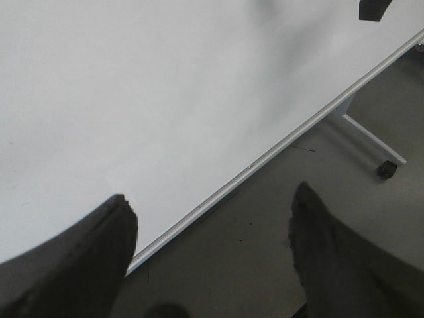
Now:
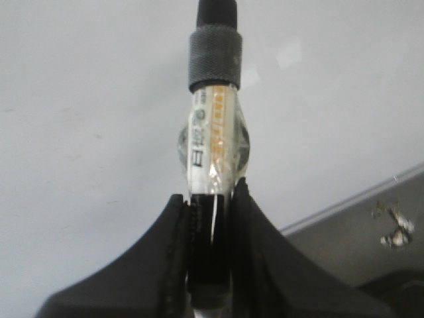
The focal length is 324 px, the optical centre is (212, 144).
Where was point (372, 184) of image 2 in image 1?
[235, 174]
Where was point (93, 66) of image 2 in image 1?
[0, 90]
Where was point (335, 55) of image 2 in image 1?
[166, 76]
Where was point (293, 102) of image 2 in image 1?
[149, 109]
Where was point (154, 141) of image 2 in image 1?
[52, 146]
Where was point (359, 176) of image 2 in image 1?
[222, 167]
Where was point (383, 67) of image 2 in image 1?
[200, 82]
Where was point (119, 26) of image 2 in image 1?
[16, 62]
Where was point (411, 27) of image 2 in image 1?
[207, 56]
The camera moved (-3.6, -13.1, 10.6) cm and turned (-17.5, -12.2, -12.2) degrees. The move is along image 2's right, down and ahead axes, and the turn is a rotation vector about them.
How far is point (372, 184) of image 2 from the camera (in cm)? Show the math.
Same point in image 1: (235, 174)
Lens distortion: small
Without the rotation = (235, 174) rotated by (17.5, 12.2, 12.2) degrees = (311, 86)
Shift in y = 86 − 184 = -98 px
Pixels from centre = 86 − 144 = -58 px
Depth = (focal length × move down − pixels from centre × move ahead) ÷ shift = (324 × (-13.1) − (-58) × 10.6) ÷ (-98) = (-4244.4 − (-614.8)) ÷ (-98) = -3629.6 ÷ (-98) = 37.0 cm
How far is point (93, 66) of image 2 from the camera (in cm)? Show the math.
Same point in image 1: (0, 90)
Lens distortion: small
Without the rotation = (0, 90) rotated by (17.5, 12.2, 12.2) degrees = (95, -47)
Shift in y = -47 − 66 = -113 px
Pixels from centre = -47 − 144 = -191 px
Depth = (focal length × move down − pixels from centre × move ahead) ÷ shift = (324 × (-13.1) − (-191) × 10.6) ÷ (-113) = (-4244.4 − (-2024.6)) ÷ (-113) = -2219.8 ÷ (-113) = 19.6 cm
